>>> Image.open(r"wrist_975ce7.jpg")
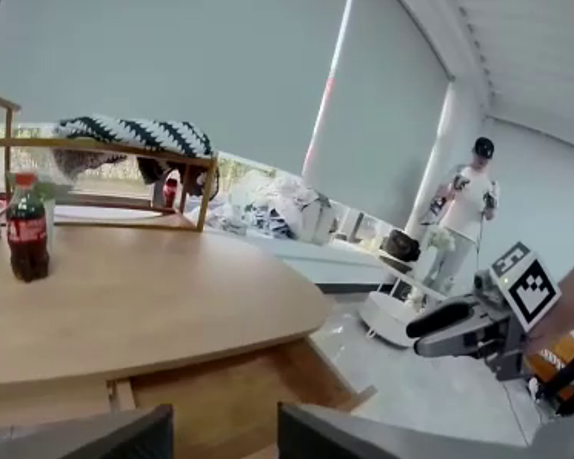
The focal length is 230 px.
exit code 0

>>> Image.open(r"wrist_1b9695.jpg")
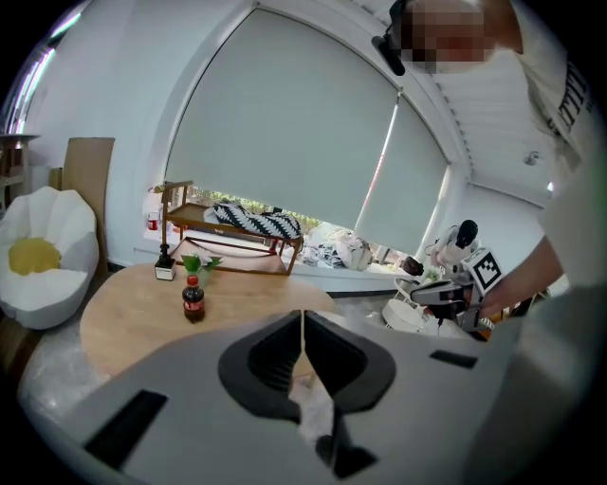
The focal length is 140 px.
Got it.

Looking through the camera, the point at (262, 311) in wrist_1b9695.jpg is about 51 centimeters away.
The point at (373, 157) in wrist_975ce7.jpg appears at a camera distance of 195 centimeters.
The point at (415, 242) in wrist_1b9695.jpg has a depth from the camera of 211 centimeters.
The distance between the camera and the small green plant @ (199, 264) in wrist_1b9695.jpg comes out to 44 centimeters.
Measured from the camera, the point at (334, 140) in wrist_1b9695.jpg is 104 centimeters away.
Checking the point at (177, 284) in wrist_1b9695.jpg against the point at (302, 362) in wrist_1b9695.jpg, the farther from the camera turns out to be the point at (177, 284) in wrist_1b9695.jpg.
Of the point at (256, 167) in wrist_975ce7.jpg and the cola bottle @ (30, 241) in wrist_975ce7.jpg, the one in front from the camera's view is the cola bottle @ (30, 241) in wrist_975ce7.jpg.
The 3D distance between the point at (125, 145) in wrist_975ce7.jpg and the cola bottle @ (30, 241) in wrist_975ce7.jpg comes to 39 centimeters.
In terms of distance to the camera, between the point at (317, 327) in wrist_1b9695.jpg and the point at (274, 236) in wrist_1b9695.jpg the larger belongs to the point at (274, 236) in wrist_1b9695.jpg.
